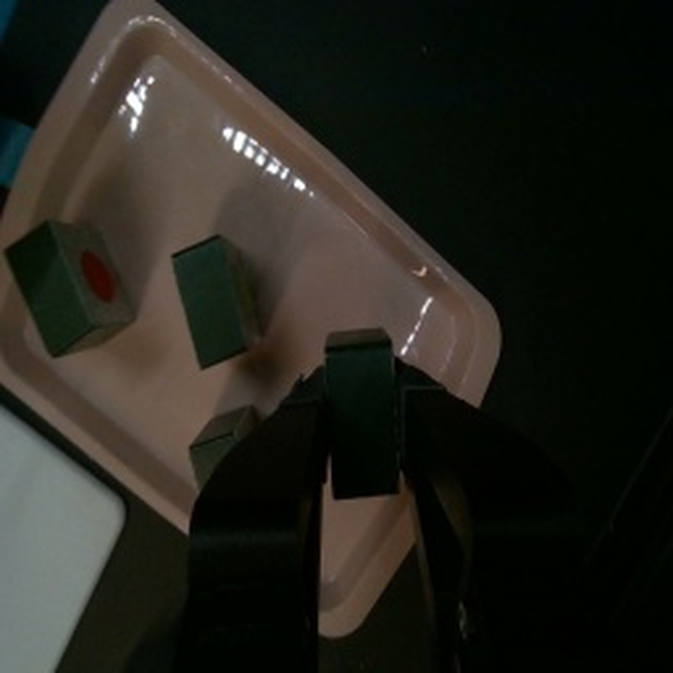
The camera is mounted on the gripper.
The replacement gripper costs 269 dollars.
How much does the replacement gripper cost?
The replacement gripper costs 269 dollars.
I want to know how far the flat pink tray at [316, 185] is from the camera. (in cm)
approximately 19 centimetres
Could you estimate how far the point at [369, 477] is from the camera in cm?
approximately 11 centimetres
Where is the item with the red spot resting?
On the pink tray
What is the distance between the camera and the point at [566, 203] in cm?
approximately 20 centimetres
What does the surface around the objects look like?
It is a dark, nearly black surface in dim light.
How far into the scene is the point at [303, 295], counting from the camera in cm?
approximately 20 centimetres
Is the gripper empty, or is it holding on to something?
Holding a green block
